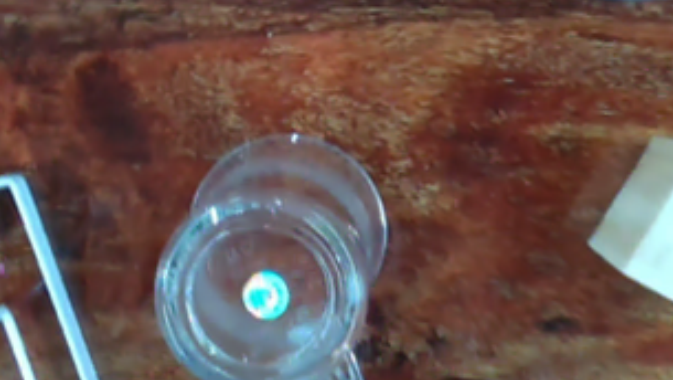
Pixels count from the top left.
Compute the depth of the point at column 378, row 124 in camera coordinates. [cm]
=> 46.4cm
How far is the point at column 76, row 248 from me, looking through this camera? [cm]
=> 47.5cm
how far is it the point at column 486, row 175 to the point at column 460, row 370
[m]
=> 0.093m
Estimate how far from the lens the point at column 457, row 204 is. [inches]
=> 18.4in
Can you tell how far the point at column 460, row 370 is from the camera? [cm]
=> 47.7cm
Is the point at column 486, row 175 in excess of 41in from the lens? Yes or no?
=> No
